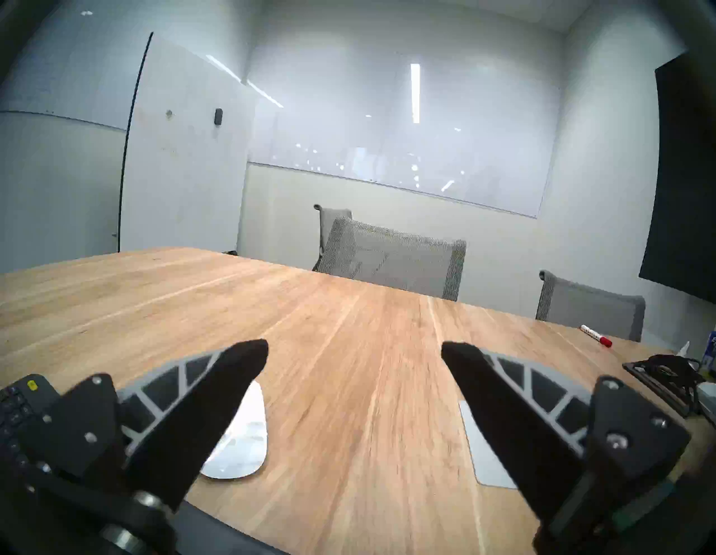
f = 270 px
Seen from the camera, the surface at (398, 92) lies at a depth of 7.5 ft.
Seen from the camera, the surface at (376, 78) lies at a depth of 7.6 ft.
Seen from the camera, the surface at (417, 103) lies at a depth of 7.4 ft.
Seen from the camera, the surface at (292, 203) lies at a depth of 8.7 ft.
